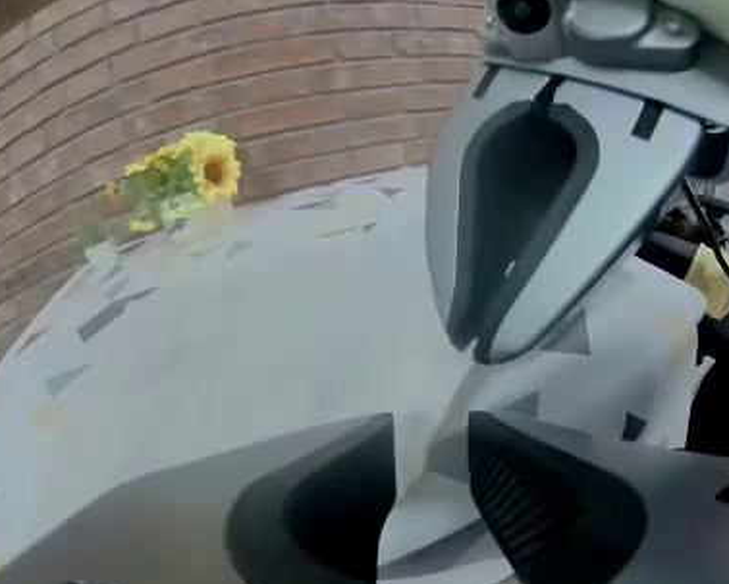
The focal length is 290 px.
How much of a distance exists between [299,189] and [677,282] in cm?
63.6

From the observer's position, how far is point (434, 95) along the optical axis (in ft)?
1.813

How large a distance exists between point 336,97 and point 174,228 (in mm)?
383

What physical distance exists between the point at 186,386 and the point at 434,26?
2.423 feet

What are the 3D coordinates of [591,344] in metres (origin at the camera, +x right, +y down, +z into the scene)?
(0.138, 0.035, 0.145)

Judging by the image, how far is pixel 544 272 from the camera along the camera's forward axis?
0.088 m

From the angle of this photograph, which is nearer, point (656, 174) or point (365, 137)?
point (656, 174)

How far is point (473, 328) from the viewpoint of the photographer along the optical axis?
0.112 metres

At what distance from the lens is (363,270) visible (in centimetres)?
28.1

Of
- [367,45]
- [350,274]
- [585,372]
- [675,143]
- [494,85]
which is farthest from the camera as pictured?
[367,45]

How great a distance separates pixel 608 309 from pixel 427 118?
0.584 m

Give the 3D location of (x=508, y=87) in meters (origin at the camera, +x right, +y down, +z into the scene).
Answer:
(0.058, -0.088, 0.096)

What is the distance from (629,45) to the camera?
5.2cm

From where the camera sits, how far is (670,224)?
1.710 feet

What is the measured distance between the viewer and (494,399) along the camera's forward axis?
0.452ft

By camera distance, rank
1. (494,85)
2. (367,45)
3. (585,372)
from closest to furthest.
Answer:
(494,85), (585,372), (367,45)

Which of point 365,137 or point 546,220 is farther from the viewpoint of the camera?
point 365,137

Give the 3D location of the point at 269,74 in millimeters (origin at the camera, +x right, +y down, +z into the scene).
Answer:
(-200, -404, 473)

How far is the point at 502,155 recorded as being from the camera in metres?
0.108

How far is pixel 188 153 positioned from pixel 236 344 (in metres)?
0.353

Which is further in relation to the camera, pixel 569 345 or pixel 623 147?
pixel 569 345

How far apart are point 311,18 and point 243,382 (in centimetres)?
62.2

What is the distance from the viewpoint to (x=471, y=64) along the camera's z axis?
1.721 ft
